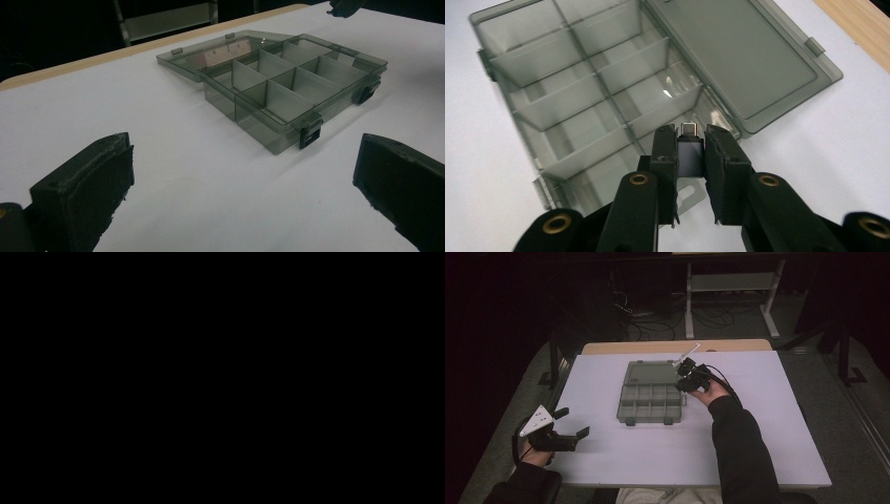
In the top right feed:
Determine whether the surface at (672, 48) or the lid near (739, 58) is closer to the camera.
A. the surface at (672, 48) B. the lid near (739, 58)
A
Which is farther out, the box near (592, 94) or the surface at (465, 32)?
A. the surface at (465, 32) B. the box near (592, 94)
A
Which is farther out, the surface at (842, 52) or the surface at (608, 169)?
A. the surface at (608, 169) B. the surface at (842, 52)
B
